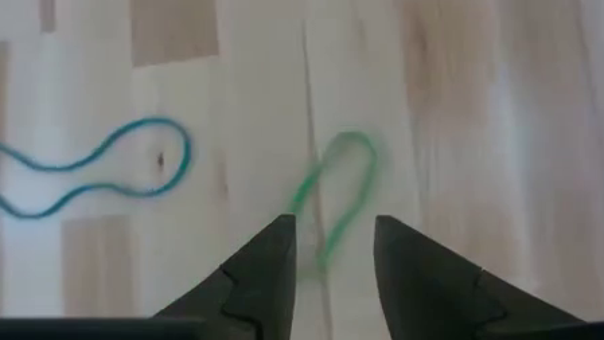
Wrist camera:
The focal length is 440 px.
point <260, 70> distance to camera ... 21.0 cm
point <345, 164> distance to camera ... 20.1 cm
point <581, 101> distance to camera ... 18.8 cm
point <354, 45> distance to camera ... 20.4 cm
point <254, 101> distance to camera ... 20.9 cm
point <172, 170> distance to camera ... 21.3 cm
